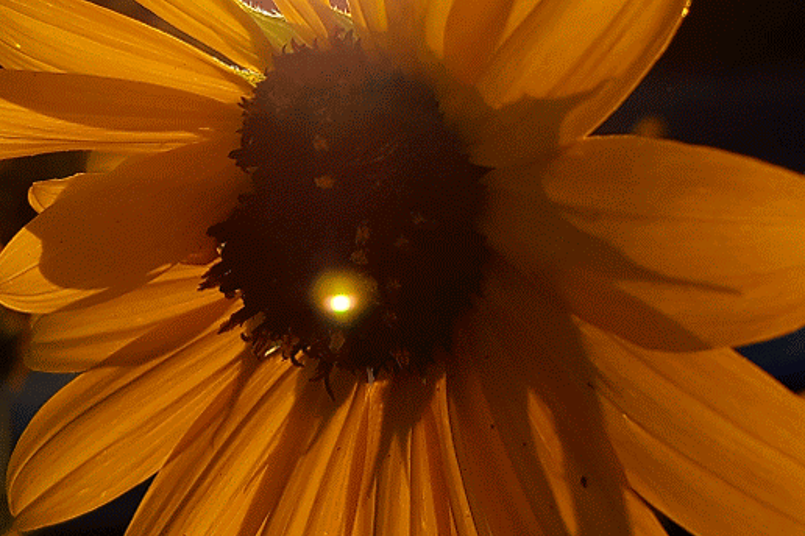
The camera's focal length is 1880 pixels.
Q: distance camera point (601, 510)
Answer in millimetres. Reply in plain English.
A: The depth of point (601, 510) is 164 mm.
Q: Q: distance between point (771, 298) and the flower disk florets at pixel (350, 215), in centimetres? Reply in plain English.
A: Measured point to point, point (771, 298) and the flower disk florets at pixel (350, 215) are 4.4 cm apart.
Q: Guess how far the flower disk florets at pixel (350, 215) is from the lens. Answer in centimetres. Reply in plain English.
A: The camera sees the flower disk florets at pixel (350, 215) at a depth of 17.7 cm.
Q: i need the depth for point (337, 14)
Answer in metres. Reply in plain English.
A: The camera is separated from point (337, 14) by 0.176 m.
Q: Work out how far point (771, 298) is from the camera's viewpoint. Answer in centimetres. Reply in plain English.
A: In this image, the depth of point (771, 298) is roughly 14.7 cm.
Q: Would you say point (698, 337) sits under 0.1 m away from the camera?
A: No.
